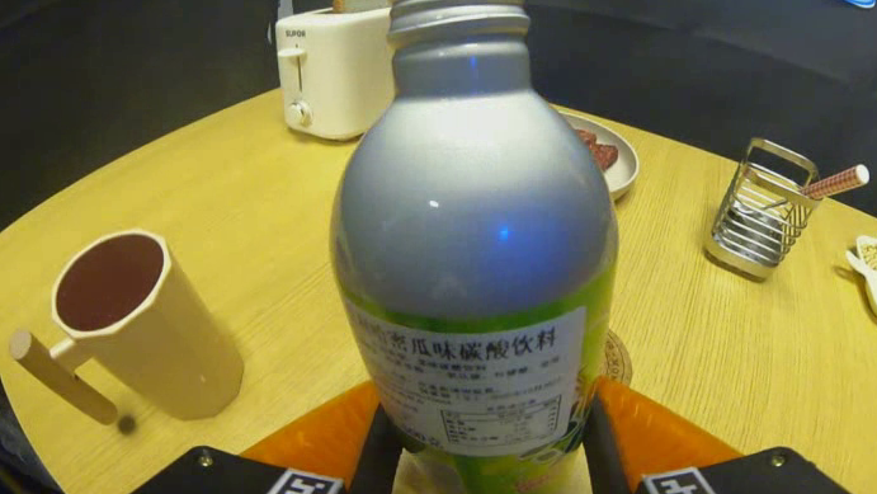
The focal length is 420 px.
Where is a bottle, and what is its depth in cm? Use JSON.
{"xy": [475, 252], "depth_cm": 6.8}
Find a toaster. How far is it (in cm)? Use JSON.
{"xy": [333, 71], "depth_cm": 41.1}
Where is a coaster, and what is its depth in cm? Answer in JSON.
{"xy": [617, 357], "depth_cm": 20.4}
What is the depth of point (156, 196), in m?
0.37
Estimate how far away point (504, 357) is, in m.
0.08
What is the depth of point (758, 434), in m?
0.18
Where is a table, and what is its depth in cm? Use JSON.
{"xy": [792, 379], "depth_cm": 20.5}
